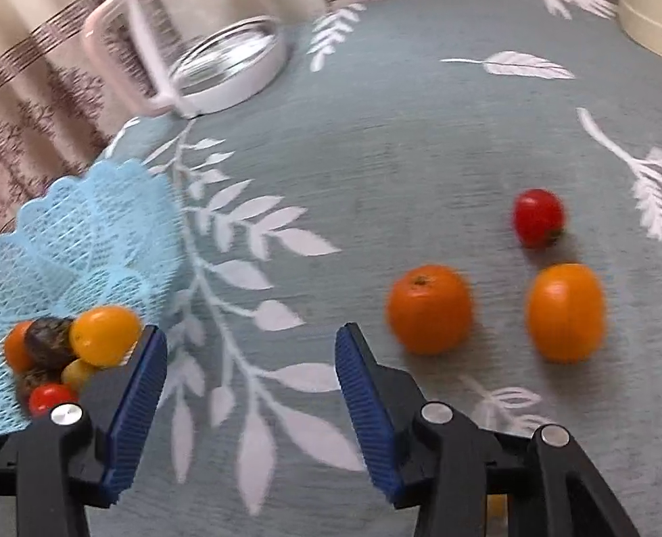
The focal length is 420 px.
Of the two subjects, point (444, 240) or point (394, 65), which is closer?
point (444, 240)

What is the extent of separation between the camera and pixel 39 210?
0.276 metres

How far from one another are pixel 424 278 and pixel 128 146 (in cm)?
37.7

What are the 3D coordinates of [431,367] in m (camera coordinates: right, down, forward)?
(0.047, 0.045, 0.182)

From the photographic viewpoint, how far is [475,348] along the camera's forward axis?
18.0 centimetres

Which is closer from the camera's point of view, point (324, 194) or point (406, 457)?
point (406, 457)

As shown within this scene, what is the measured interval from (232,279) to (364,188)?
3.94 inches

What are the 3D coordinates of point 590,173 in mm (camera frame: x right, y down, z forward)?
(156, -49, 207)

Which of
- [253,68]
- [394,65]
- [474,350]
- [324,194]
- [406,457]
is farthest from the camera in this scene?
[253,68]

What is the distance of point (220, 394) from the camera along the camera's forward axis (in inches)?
8.04

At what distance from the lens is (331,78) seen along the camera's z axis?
0.353 metres

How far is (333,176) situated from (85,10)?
514mm

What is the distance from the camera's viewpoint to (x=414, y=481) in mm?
70

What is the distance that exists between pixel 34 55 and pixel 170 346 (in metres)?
0.665

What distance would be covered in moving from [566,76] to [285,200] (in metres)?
0.236

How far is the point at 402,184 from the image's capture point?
251mm

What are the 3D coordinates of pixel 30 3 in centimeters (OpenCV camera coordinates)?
(-46.2, -42.3, 43.0)

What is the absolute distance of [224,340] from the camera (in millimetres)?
224

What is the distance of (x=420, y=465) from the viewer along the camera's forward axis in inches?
2.91

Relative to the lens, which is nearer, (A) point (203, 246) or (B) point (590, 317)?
(B) point (590, 317)

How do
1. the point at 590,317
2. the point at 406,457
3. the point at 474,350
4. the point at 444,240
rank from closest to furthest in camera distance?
the point at 406,457 → the point at 590,317 → the point at 474,350 → the point at 444,240

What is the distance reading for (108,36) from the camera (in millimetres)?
494

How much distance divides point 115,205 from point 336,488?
0.248m
